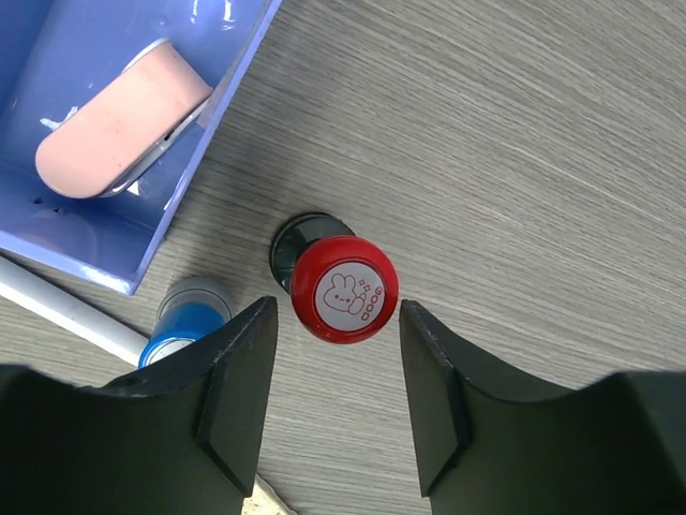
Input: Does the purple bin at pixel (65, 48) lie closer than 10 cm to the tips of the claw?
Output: No
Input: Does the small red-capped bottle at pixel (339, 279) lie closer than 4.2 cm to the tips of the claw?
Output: Yes
